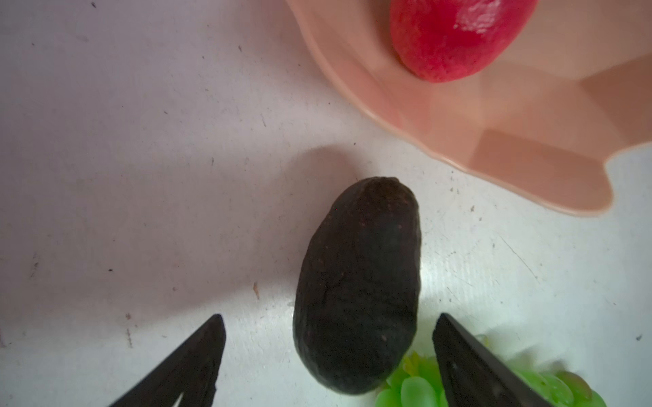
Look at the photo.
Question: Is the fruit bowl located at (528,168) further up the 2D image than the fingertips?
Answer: Yes.

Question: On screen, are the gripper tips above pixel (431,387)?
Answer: Yes.

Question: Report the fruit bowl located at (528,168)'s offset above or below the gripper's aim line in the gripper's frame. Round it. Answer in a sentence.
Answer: The gripper's vertical error to the fruit bowl located at (528,168), expressed in its own frame, is 6 centimeters up.

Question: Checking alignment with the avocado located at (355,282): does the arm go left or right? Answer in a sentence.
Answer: In the photo, the avocado located at (355,282) is found to the right of the gripper.

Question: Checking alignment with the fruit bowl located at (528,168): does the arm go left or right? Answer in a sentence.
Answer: In the photo, the fruit bowl located at (528,168) is found to the right of the gripper.

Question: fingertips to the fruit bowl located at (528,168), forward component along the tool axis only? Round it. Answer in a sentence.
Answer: The along-axis distance from the fingertips to the fruit bowl located at (528,168) works out to 3 centimeters.

